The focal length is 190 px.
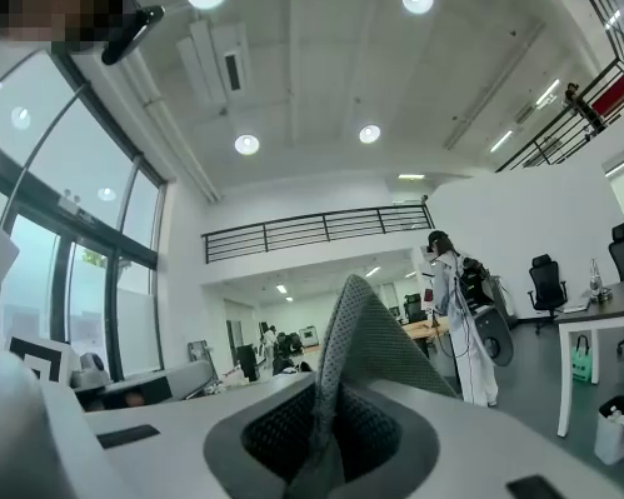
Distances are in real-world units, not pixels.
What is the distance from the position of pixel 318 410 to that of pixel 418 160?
6764 millimetres

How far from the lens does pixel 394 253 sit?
4599 millimetres

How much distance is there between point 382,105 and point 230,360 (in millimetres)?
7605

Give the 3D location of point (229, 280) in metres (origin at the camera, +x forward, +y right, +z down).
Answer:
(4.091, -1.873, 0.669)

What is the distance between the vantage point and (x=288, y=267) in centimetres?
415.3

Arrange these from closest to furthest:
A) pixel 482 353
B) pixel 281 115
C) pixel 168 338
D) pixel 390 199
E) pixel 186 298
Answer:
pixel 482 353 → pixel 168 338 → pixel 186 298 → pixel 281 115 → pixel 390 199

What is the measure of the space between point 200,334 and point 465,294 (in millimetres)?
4439

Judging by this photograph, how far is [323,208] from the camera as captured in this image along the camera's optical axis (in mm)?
4833

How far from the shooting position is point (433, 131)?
15.779 ft

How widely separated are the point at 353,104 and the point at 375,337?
219.24 inches

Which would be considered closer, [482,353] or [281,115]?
[482,353]

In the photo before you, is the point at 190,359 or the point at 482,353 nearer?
the point at 482,353

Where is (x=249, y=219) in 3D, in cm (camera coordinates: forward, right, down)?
(462.5, -153.6, -75.6)

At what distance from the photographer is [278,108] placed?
4002 millimetres

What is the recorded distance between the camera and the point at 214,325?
404.7 cm

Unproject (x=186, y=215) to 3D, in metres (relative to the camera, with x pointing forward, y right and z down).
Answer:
(3.876, -2.765, -0.808)

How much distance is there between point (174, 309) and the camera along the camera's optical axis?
289.1cm

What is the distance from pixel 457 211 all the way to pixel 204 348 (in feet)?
20.458

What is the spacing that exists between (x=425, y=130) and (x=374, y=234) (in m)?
3.755

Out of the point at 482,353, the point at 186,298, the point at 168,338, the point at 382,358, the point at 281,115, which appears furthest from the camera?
the point at 281,115

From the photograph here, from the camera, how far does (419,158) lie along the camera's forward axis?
526.7 cm

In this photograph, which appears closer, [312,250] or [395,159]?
[312,250]

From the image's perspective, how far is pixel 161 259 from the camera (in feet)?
9.891
